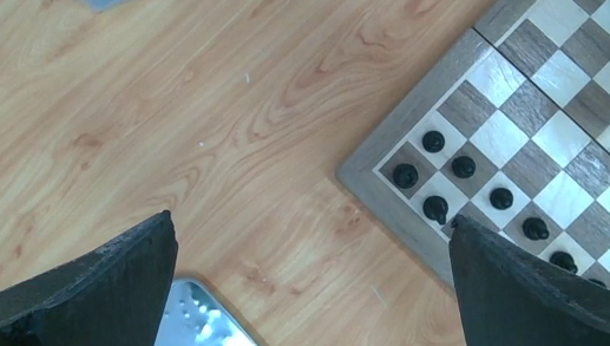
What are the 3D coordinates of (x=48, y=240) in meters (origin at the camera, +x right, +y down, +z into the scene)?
(-0.217, 0.057, 0.436)

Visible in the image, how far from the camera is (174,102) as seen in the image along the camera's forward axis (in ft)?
1.359

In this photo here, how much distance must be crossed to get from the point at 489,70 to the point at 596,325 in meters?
0.307

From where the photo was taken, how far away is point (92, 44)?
42.2cm

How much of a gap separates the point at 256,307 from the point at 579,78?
295mm

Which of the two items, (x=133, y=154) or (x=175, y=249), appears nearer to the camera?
(x=175, y=249)

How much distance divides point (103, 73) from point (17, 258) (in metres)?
0.175

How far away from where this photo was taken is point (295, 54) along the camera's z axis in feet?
1.307

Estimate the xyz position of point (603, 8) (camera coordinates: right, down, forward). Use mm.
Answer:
(205, -112, 341)

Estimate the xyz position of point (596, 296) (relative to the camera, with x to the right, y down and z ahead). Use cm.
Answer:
(5.1, 2.2, 8.8)

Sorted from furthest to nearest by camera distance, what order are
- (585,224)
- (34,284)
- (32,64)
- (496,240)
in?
1. (32,64)
2. (585,224)
3. (496,240)
4. (34,284)

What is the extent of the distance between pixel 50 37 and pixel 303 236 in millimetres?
268

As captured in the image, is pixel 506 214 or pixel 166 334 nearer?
pixel 506 214

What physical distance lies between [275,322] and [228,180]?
12.1cm

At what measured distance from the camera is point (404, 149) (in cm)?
36.5

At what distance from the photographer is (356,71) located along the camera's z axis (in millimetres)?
392

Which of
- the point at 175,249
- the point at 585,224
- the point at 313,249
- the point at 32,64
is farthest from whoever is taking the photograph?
the point at 32,64

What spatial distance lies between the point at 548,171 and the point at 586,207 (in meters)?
0.036

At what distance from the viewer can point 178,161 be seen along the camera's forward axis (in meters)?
0.416

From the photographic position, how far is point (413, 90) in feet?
1.190

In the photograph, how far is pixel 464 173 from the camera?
35.7 centimetres

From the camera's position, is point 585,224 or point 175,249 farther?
point 585,224

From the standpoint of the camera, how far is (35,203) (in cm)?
43.6
